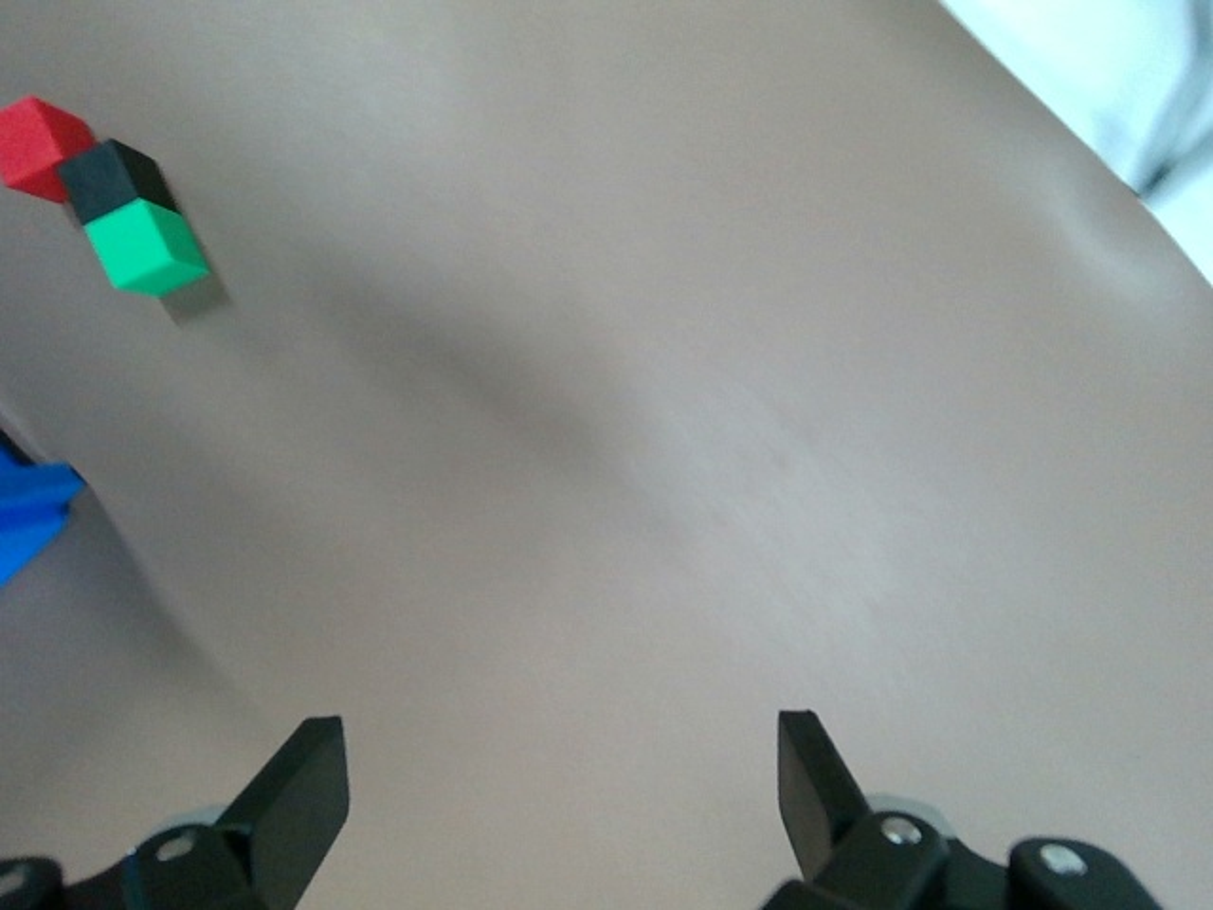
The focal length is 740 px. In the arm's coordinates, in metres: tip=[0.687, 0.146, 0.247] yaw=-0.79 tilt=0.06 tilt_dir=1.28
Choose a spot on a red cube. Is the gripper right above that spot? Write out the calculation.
Red cube: pixel (40, 133)
Where the gripper would land: (601, 537)
Offset right in the picture ≈ -0.274 m
Offset up in the picture ≈ 0.211 m
Picture right, in the arm's axes = (cos(yaw), sin(yaw)) = (cos(-0.79), sin(-0.79)) = (0.704, -0.710)
Picture up, in the arm's axes = (-sin(yaw), cos(yaw)) = (0.710, 0.704)
Move = offset right × picture right + offset up × picture up = -0.274 × (0.704, -0.710) + 0.211 × (0.710, 0.704) = (-0.043, 0.343) m
New position = tip + move = (0.687, 0.146) + (-0.043, 0.343) = (0.644, 0.489) m
Distance to move = √((-0.043)² + 0.343²) = 0.346 m
Lined up (within 0.02 m)? 0.346 ≥ 0.02, so no
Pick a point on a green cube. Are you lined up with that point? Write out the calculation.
Green cube: pixel (144, 245)
Where the gripper would land: (601, 537)
Offset right in the picture ≈ -0.228 m
Offset up in the picture ≈ 0.157 m
Picture right, in the arm's axes = (cos(yaw), sin(yaw)) = (cos(-0.79), sin(-0.79)) = (0.704, -0.710)
Picture up, in the arm's axes = (-sin(yaw), cos(yaw)) = (0.710, 0.704)
Move = offset right × picture right + offset up × picture up = -0.228 × (0.704, -0.710) + 0.157 × (0.710, 0.704) = (-0.049, 0.272) m
New position = tip + move = (0.687, 0.146) + (-0.049, 0.272) = (0.638, 0.418) m
Distance to move = √((-0.049)² + 0.272²) = 0.276 m
Lined up (within 0.02 m)? 0.276 ≥ 0.02, so no
